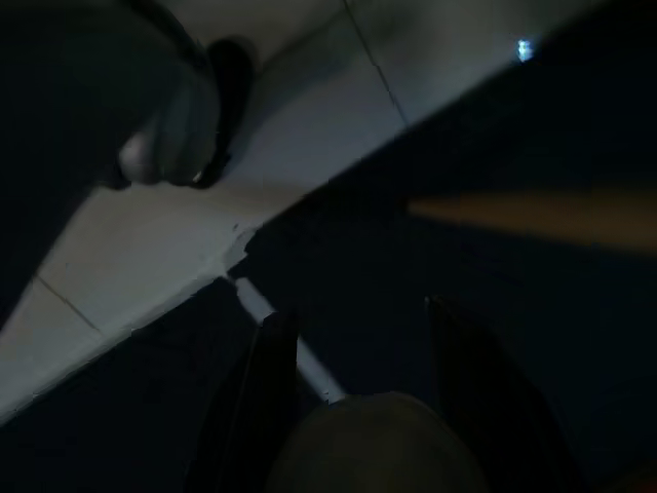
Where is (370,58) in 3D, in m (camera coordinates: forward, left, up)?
(0.554, -0.055, 0.245)

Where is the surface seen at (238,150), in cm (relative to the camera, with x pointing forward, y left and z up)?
(56.0, 12.1, 12.3)

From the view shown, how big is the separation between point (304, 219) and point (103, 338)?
1.135 ft

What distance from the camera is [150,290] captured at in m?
0.594

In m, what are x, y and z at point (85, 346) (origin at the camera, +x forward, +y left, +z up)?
(0.610, 0.358, -0.155)

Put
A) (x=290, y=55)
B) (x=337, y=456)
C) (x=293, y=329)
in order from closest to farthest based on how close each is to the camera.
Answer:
1. (x=337, y=456)
2. (x=293, y=329)
3. (x=290, y=55)

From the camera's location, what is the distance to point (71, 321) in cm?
60.5

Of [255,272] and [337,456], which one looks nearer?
[337,456]

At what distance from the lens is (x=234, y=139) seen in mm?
557

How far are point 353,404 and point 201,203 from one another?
535 millimetres

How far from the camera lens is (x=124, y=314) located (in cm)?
60.0

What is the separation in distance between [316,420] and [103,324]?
62.7 cm

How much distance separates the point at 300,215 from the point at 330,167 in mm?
76

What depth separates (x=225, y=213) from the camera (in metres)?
0.574

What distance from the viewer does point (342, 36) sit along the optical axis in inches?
21.38

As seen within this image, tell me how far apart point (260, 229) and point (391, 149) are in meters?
0.212

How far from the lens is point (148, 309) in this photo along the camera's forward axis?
59.8 centimetres

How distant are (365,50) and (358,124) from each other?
9.6 centimetres

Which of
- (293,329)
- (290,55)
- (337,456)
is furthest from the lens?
(290,55)

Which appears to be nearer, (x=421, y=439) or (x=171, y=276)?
(x=421, y=439)

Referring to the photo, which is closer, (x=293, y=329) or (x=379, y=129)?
(x=293, y=329)

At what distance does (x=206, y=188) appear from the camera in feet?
1.862

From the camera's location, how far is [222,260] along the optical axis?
22.94 inches
